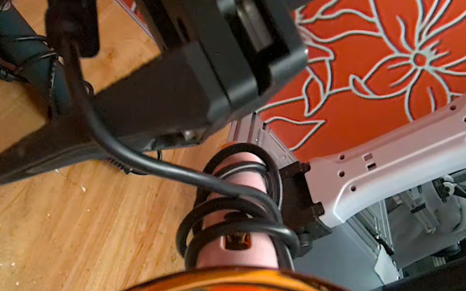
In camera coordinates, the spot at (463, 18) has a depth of 58.7 cm.
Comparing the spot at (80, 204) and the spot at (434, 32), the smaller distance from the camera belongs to the spot at (80, 204).
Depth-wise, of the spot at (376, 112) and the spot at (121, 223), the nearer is the spot at (121, 223).
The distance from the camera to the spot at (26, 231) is 33.9 cm.
